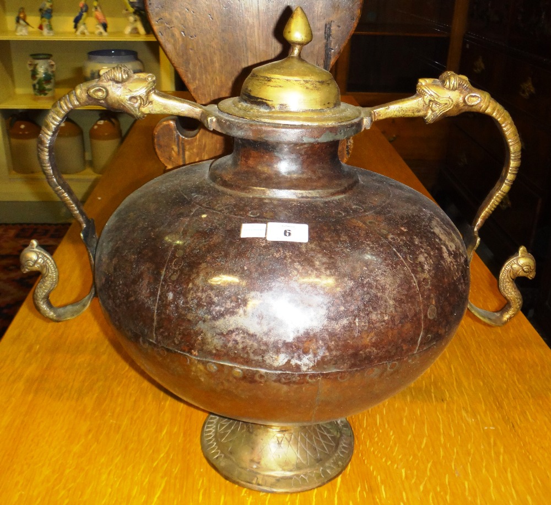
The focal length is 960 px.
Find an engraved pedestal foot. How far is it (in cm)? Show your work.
Location: (277, 452)
Opposite edges: (201, 447), (351, 456)
Size in the image = √((351 − 201)² + (456 − 447)²) = 150 px
Physical size ≈ 19.7 cm
Distance = focal length × physical size ÷ size in the image = 960 × 19.7 ÷ 150 = 126.1 cm
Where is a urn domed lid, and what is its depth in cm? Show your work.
Location: (291, 87)
Opposite edges: (218, 104), (333, 78)
Size in the image = √((333 − 218)² + (104 − 78)²) = 118 px
Physical size ≈ 13.6 cm
Distance = focal length × physical size ÷ size in the image = 960 × 13.6 ÷ 118 = 110.6 cm
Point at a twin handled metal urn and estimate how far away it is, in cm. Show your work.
Location: (279, 266)
Opposite edges: (40, 150), (499, 324)
Size in the image = √((499 − 40)² + (324 − 150)²) = 491 px
Physical size ≈ 56.3 cm
Distance = focal length × physical size ÷ size in the image = 960 × 56.3 ÷ 491 = 110.1 cm
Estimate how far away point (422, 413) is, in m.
1.375
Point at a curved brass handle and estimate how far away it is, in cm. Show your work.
Location: (113, 99)
Opposite edges: (36, 304), (133, 73)
Size in the image = √((133 − 36)² + (304 − 73)²) = 251 px
Physical size ≈ 29.9 cm
Distance = focal length × physical size ÷ size in the image = 960 × 29.9 ÷ 251 = 114.4 cm
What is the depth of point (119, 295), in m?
1.107
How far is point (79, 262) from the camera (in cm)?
176.0
